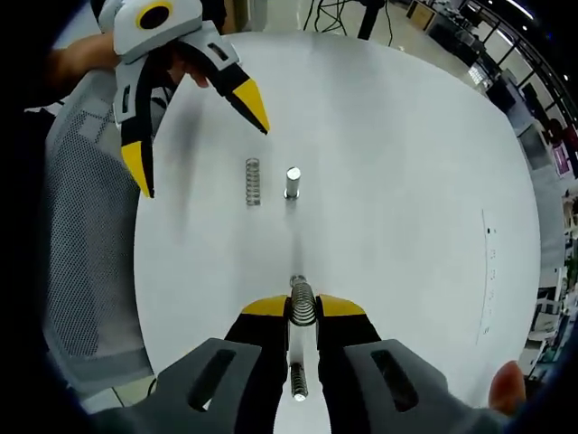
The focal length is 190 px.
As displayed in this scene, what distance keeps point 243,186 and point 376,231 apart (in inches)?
6.25

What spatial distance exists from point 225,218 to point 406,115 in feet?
1.053

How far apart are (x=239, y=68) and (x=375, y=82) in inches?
10.68

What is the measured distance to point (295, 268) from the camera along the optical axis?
0.627 ft

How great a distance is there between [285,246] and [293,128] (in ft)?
0.481

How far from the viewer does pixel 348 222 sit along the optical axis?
0.205 m

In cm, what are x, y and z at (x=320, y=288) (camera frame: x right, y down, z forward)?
(2.5, 7.7, 18.8)

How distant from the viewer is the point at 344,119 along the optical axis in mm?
238

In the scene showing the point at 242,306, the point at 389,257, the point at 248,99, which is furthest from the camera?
the point at 389,257

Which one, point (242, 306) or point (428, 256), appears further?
point (428, 256)

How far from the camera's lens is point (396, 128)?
24.3 centimetres

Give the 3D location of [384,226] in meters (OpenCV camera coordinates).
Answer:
(0.103, 0.014, 0.207)

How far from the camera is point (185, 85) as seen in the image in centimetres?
24.6

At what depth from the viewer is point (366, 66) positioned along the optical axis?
27.9 cm

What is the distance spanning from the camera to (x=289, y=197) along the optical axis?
0.670ft

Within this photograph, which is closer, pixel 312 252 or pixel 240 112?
pixel 240 112

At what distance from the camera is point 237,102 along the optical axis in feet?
0.427

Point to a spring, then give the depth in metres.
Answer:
[303, 303], 0.112 metres
